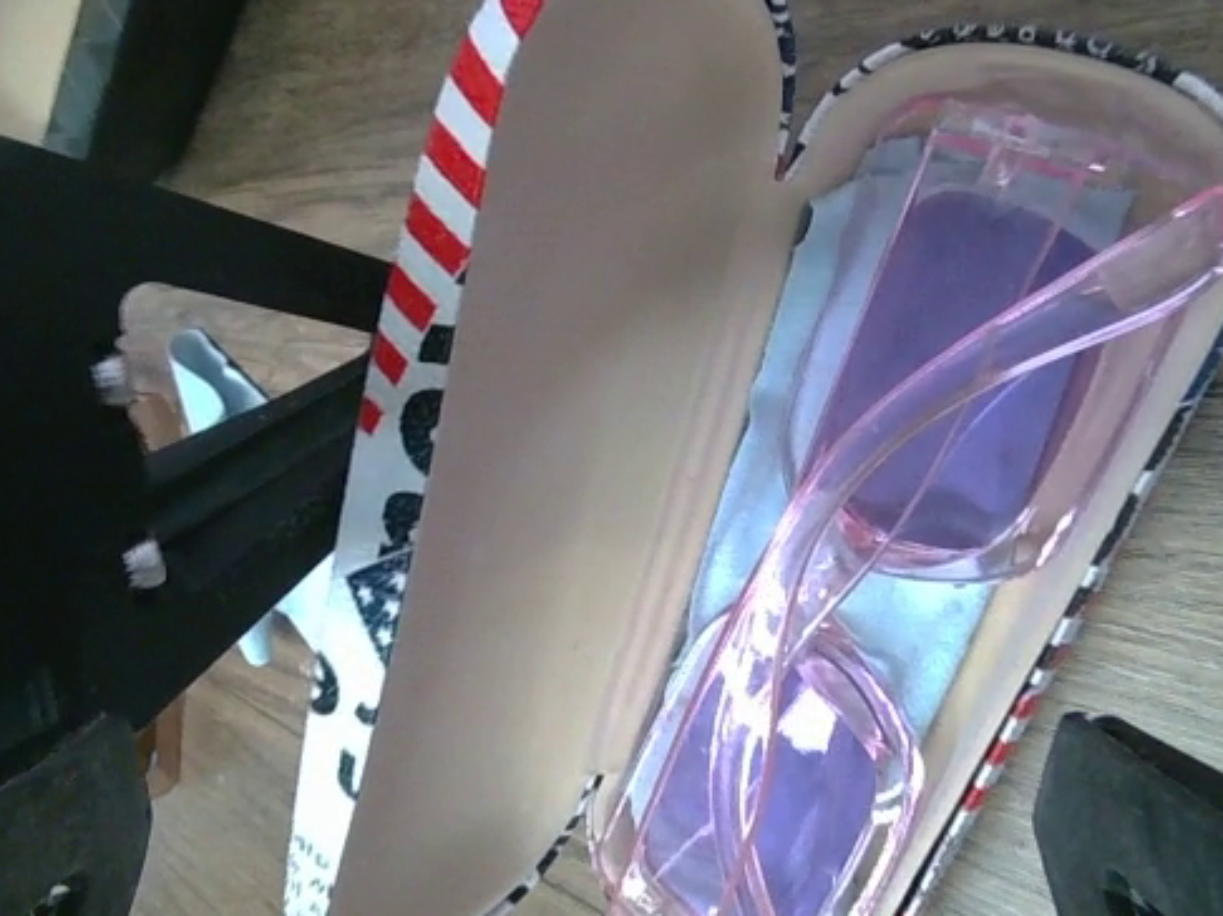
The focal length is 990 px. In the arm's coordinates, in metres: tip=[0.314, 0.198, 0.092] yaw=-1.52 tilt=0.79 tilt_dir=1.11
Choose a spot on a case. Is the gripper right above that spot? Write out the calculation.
Case: pixel (617, 182)
Going straight down, the gripper lands at: (888, 630)
Offset right in the image ≈ -0.016 m
Offset up in the image ≈ 0.061 m
Image right, in the arm's axes = (cos(yaw), sin(yaw)) = (cos(-1.52), sin(-1.52)) = (0.051, -0.999)
Image up, in the arm's axes = (-sin(yaw), cos(yaw)) = (0.999, 0.051)
Move = offset right · image right + offset up · image up = -0.016 · (0.051, -0.999) + 0.061 · (0.999, 0.051) = (0.060, 0.019) m
New position = tip + move = (0.314, 0.198) + (0.060, 0.019) = (0.374, 0.217) m
Length of the move = √(0.060² + 0.019²) = 0.063 m
Lined up (within 0.02 m)? 0.063 ≥ 0.02, so no
